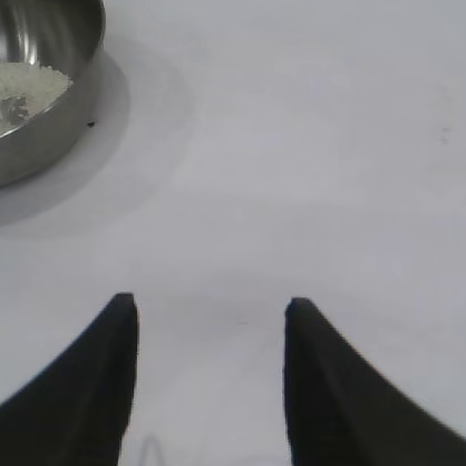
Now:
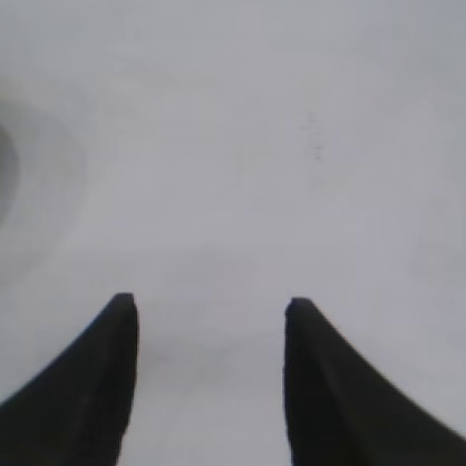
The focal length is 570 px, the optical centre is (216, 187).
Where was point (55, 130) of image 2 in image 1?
[168, 74]
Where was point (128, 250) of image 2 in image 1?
[227, 206]
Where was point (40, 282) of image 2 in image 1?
[138, 225]
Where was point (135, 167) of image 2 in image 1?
[243, 122]
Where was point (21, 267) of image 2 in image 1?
[122, 206]
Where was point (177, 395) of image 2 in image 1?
[259, 360]
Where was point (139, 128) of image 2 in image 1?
[252, 81]
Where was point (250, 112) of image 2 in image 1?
[372, 77]
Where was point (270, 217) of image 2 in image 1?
[379, 195]
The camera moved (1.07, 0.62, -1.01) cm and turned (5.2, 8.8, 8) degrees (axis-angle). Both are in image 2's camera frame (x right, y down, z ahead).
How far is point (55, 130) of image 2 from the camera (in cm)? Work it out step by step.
In image 1: (168, 74)
Lens distortion: small
Corrected for the turn = (168, 74) rotated by (-5.2, -8.8, -8) degrees = (67, 139)
Shift in x = 67 − 55 = 12 px
Pixels from centre = 67 − 216 = -149 px
Depth = (focal length × move right − pixels from centre × move ahead) ÷ shift = (570 × 1.07 − (-149) × (-1.01)) ÷ 12 = (609.9 − 150.49) ÷ 12 = 459.41 ÷ 12 = 38.3 cm
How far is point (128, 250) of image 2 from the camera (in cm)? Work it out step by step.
In image 1: (227, 206)
Lens distortion: small
Corrected for the turn = (227, 206) rotated by (-5.2, -8.8, -8) degrees = (145, 263)
Shift in x = 145 − 128 = 17 px
Pixels from centre = 145 − 216 = -71 px
Depth = (focal length × move right − pixels from centre × move ahead) ÷ shift = (570 × 1.07 − (-71) × (-1.01)) ÷ 17 = (609.9 − 71.71) ÷ 17 = 538.19 ÷ 17 = 31.7 cm
